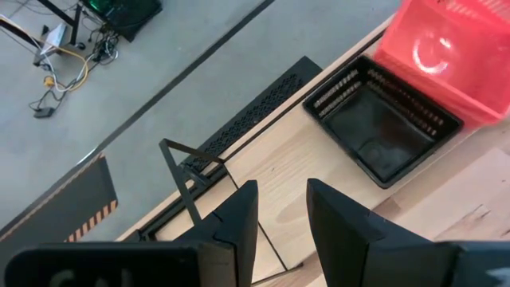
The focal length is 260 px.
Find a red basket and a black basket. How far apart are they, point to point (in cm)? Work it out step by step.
Red basket: pixel (443, 49), depth ≈ 36.7 cm
Black basket: pixel (386, 123), depth ≈ 36.6 cm
Difference in the image plane ≈ 13.6 cm
Depth difference = 36.7 - 36.6 = 0.1 cm
Total distance = sqrt(difference in the image plane^2 + depth difference^2) = sqrt(13.6^2 + 0.1^2) = 13.6 cm
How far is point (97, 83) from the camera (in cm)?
236.8
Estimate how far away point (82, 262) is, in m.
0.036
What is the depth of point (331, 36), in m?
1.550
